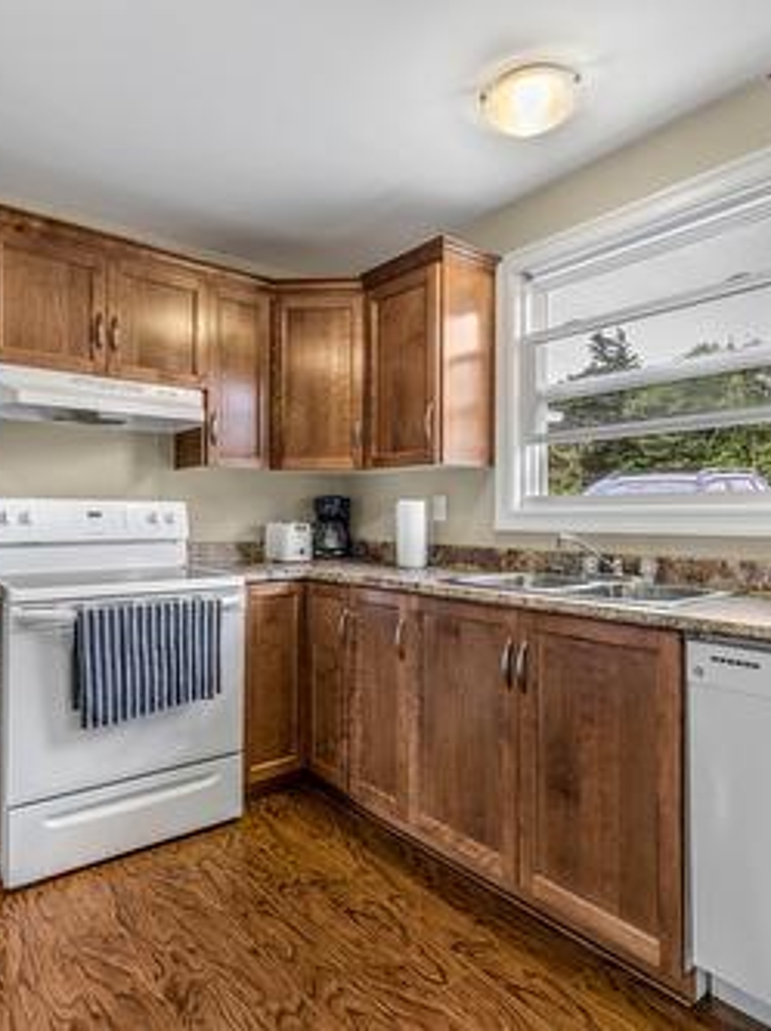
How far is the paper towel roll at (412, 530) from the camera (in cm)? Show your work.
Endpoints: (412, 498), (412, 569)
Physical span ≈ 31.8 cm
Span in pixels = 569 − 498 = 71 px
Focal length ≈ 700 px
Distance = focal length × physical span ÷ span in pixels = 700 × 31.8 ÷ 71 = 313.5 cm
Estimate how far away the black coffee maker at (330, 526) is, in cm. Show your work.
Endpoints: (331, 494), (333, 557)
Physical span ≈ 33.6 cm
Span in pixels = √((333 − 331)² + (557 − 494)²) = 63 px
Distance = focal length × physical span ÷ span in pixels = 700 × 33.6 ÷ 63 = 373.3 cm
